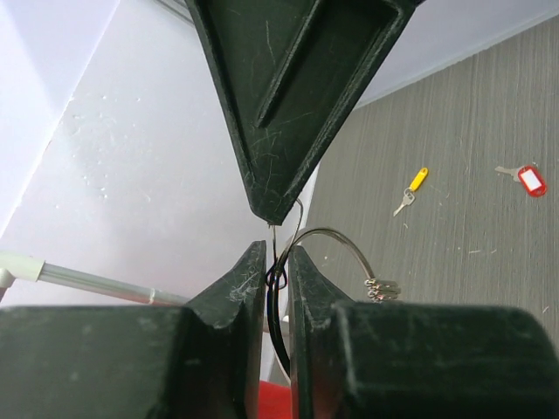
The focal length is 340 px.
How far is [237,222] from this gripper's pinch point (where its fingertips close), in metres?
0.657

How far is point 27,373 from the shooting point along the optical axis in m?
0.031

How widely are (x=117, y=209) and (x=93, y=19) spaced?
0.376 m

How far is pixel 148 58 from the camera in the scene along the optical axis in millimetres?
718

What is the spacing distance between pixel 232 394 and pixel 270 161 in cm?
7.2

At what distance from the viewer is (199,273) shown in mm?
741

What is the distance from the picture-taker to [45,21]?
2.039ft

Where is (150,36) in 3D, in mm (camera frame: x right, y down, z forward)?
(-276, -373, 724)

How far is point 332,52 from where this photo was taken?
10.1cm

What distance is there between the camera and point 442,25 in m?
0.635

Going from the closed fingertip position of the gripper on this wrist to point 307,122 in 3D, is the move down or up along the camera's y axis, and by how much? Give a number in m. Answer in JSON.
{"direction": "up", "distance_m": 0.045}

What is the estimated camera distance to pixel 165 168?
2.363ft

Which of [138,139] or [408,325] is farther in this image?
[138,139]

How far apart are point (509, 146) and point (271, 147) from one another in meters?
0.529

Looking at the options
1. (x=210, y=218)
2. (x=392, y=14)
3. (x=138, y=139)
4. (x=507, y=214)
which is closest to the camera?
(x=392, y=14)

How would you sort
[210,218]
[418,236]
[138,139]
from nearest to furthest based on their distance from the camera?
[418,236] < [138,139] < [210,218]

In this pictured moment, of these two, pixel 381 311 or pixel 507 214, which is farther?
pixel 507 214

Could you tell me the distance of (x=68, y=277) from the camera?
1.269 ft

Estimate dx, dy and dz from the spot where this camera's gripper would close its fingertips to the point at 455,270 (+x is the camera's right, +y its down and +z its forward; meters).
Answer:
(0.264, 0.072, 0.357)

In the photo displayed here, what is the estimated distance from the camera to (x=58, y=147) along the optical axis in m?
0.618

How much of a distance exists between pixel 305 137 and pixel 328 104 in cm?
1.3

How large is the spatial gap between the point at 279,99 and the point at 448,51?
2.315 ft

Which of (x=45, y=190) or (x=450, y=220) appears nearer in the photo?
(x=450, y=220)

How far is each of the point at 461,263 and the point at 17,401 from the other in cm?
55.9

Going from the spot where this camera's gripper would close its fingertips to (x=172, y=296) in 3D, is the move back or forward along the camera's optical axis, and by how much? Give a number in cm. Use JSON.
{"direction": "forward", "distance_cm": 30.3}

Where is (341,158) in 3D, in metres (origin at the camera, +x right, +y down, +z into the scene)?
(0.153, -0.129, 0.842)

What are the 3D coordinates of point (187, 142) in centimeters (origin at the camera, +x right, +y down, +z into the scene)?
(-20.3, -15.0, 75.1)
